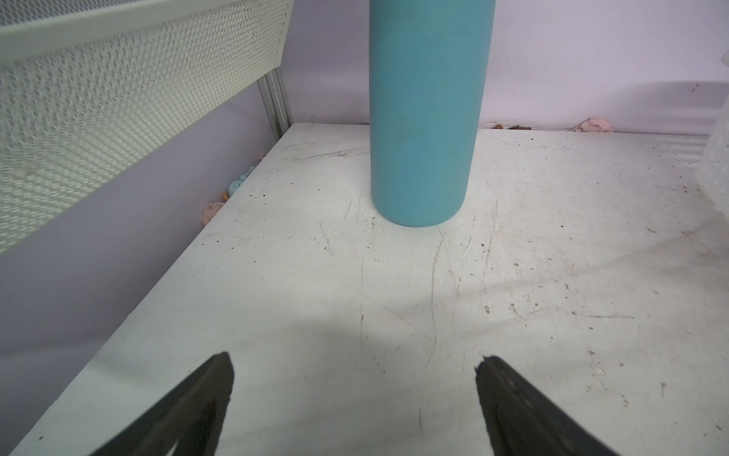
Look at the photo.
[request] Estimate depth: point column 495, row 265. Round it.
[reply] 23 centimeters
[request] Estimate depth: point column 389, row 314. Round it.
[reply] 21 centimeters
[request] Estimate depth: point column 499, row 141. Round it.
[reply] 36 centimeters
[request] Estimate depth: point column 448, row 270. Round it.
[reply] 23 centimeters
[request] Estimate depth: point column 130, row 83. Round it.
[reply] 11 centimeters
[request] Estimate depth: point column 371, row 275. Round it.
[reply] 23 centimeters
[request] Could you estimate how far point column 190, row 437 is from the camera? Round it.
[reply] 8 centimeters
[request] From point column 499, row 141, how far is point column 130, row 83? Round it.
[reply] 39 centimeters
